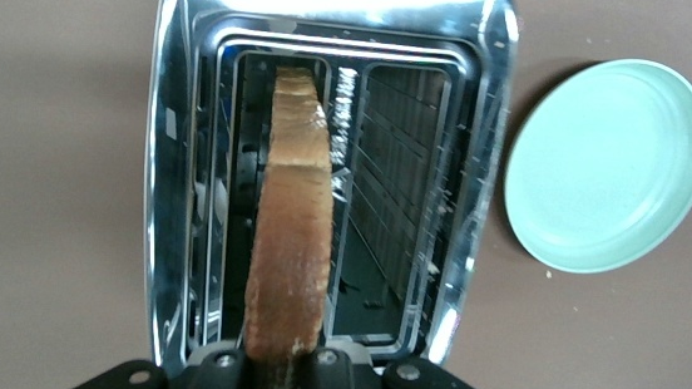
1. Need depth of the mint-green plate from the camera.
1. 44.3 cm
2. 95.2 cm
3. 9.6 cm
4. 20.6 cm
1
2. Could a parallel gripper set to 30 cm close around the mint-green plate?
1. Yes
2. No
1
